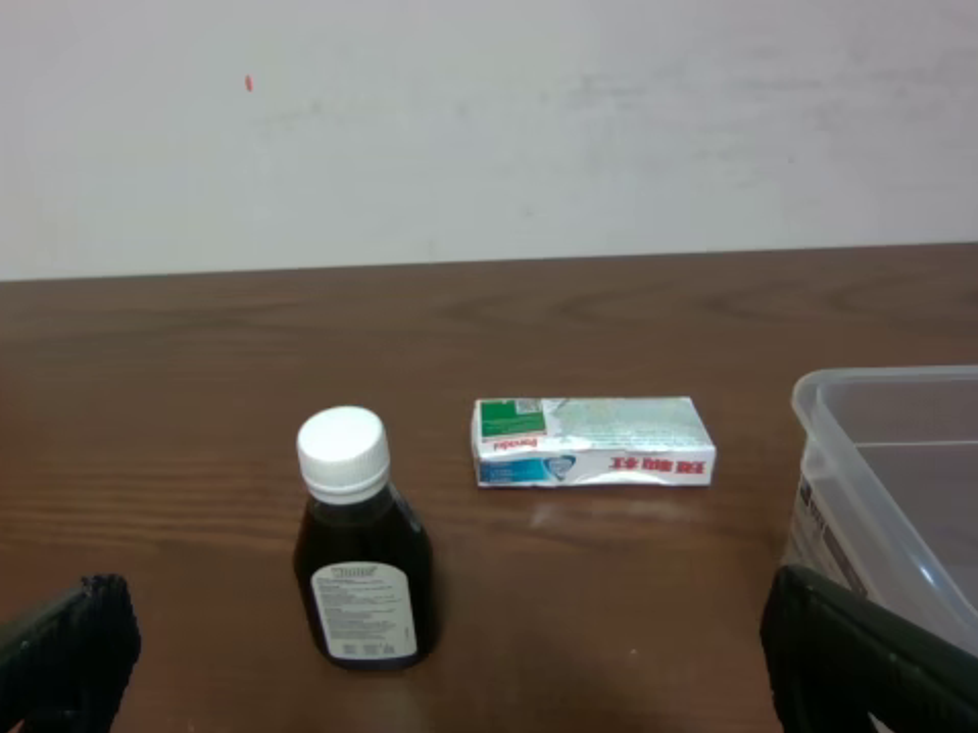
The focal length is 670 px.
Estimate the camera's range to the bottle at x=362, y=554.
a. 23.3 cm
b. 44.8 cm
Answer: a.
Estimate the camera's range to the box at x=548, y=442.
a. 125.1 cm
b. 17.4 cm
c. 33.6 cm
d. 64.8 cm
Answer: c.
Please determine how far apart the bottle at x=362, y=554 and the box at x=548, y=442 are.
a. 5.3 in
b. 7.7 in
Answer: a.
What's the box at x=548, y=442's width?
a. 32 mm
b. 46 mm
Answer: b.
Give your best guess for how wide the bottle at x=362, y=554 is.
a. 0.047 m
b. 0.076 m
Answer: a.
